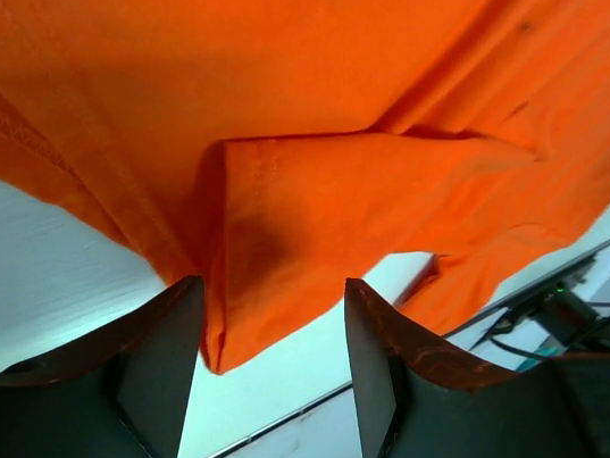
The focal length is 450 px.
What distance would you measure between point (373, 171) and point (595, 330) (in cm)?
50.7

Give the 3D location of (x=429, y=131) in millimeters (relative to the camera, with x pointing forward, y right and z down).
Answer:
(219, 60, -47)

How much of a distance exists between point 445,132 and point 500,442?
19.7 cm

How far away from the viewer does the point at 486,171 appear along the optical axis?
0.266m

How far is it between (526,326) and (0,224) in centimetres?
70.9

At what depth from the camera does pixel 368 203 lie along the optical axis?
20.5cm

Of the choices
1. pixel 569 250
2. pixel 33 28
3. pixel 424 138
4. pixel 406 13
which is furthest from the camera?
pixel 569 250

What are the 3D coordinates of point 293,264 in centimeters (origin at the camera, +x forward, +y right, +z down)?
(19.7, -0.5, 1.6)

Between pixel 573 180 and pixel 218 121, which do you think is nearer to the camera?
pixel 218 121

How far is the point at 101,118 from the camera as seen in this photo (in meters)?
0.134

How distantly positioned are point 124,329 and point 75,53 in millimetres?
76

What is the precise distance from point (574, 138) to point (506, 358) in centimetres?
52.1

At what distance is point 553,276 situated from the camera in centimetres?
59.1

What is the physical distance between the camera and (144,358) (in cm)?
8.9

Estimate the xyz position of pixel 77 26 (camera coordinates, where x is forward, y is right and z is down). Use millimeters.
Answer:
(114, -59, -53)

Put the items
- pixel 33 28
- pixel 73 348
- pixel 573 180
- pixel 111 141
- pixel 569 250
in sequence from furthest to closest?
pixel 569 250 → pixel 573 180 → pixel 111 141 → pixel 33 28 → pixel 73 348

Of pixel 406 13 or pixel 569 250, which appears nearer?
pixel 406 13

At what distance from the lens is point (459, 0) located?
0.177 metres

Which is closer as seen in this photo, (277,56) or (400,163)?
(277,56)

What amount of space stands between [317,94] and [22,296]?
0.435ft

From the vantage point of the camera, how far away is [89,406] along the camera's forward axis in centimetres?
6.5

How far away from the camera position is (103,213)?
0.154 meters

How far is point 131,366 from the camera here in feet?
0.265
